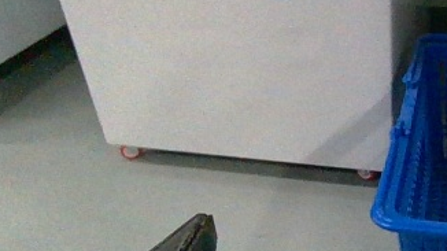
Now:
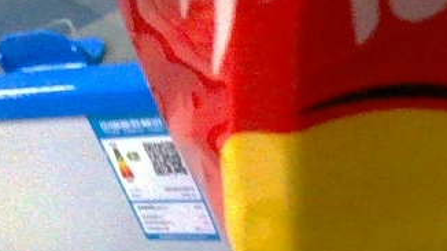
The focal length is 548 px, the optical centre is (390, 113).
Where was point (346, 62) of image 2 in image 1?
out of view
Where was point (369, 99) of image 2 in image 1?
out of view
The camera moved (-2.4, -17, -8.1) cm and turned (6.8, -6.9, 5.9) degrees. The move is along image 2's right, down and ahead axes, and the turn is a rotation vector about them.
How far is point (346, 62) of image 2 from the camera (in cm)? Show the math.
In image 1: out of view, so can't triangulate
Depth by eye ~ 5.2 cm
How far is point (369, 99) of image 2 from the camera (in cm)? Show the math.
In image 1: out of view, so can't triangulate
Depth by eye ~ 5.3 cm
